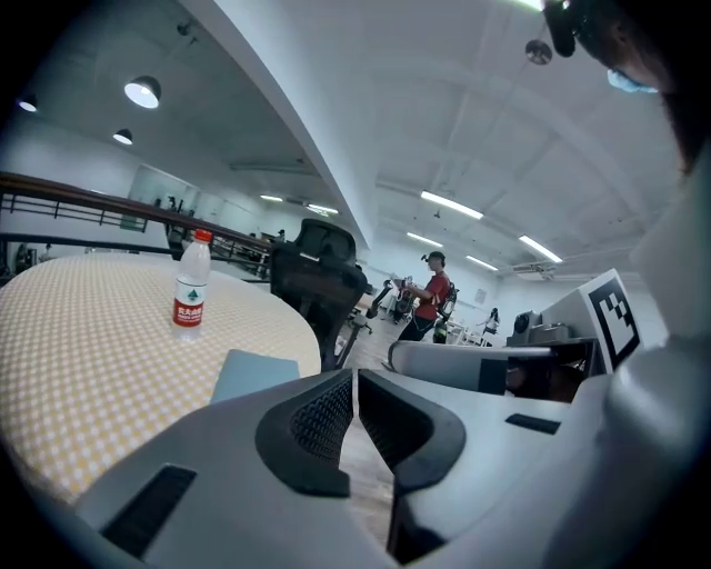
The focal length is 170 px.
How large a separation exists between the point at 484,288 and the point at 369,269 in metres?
4.032

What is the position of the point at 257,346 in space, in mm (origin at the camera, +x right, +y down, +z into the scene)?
(-233, 146, 357)

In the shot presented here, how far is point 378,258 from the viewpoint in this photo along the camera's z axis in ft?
17.301

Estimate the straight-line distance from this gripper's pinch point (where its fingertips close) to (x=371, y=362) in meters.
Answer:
2.131

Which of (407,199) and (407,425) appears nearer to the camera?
(407,425)

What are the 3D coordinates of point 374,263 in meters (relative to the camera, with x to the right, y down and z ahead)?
(0.645, -0.684, 5.269)

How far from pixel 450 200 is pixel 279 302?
3138 millimetres

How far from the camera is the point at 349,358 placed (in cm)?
193.3

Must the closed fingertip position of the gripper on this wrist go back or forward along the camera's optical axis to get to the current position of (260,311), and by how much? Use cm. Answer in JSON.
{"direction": "forward", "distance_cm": 43.5}

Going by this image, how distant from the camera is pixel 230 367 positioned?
24.2 centimetres

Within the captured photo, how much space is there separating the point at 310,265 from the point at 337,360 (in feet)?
2.119

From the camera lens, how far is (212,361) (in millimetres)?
237

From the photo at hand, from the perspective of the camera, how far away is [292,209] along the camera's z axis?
521.3 cm

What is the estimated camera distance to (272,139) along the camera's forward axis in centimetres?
279.4

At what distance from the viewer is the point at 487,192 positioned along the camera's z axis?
8.912ft

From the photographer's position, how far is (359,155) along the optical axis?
237.1cm

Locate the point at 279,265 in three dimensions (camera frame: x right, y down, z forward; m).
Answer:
(-0.366, -0.099, 0.772)

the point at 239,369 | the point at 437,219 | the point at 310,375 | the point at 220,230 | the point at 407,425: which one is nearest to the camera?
the point at 407,425

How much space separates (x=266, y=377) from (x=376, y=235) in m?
5.495

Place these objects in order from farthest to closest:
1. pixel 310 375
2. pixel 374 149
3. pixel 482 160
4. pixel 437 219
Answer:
pixel 437 219
pixel 374 149
pixel 482 160
pixel 310 375

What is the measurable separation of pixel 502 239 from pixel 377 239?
3.813m

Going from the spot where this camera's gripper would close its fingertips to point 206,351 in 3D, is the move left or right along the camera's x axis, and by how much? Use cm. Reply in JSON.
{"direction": "left", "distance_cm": 29.8}

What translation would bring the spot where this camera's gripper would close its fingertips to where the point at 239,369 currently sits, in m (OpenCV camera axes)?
(-0.215, 0.098, 0.138)

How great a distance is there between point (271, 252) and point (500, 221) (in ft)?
16.355

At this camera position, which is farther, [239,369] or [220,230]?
[220,230]

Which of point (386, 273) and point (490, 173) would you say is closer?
point (490, 173)

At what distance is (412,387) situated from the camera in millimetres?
75
